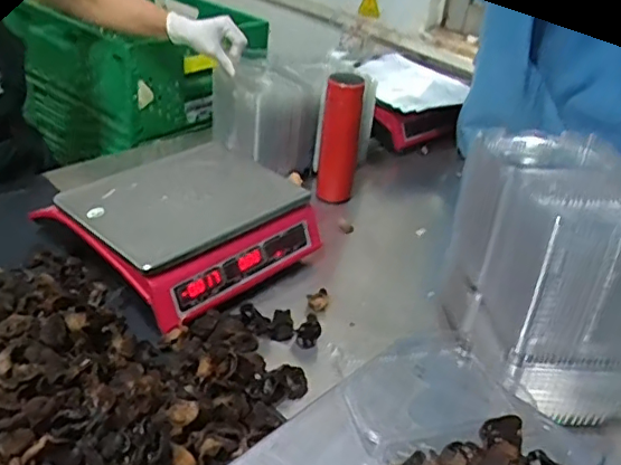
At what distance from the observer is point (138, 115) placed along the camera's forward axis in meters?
1.32

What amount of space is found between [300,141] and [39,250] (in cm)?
51.2

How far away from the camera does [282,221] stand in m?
0.97

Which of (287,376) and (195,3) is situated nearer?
(287,376)

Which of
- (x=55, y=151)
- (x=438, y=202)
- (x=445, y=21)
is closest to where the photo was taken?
(x=438, y=202)

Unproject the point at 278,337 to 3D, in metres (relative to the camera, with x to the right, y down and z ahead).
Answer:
(-0.043, 0.138, 0.835)

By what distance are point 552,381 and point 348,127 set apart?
2.014 ft

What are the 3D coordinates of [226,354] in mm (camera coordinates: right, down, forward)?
(-99, 144, 743)

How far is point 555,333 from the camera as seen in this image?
0.66m

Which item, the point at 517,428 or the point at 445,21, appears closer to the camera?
the point at 517,428

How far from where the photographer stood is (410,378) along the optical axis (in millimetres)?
634

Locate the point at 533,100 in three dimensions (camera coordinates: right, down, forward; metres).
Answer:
(0.644, -0.384, 1.830)

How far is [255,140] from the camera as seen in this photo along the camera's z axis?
1.15 meters

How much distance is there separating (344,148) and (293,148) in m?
0.10

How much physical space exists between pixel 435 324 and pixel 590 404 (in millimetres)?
239

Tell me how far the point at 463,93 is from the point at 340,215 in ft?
2.11

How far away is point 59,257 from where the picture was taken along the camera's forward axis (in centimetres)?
92.6

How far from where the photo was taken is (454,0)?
1820mm

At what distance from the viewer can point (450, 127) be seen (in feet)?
5.06

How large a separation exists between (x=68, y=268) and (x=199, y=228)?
19.1 cm

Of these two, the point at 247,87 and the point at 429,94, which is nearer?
the point at 247,87

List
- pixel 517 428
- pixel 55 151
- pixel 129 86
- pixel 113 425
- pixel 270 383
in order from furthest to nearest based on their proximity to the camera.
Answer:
pixel 55 151 → pixel 129 86 → pixel 270 383 → pixel 113 425 → pixel 517 428

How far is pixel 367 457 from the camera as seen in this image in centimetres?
55.0
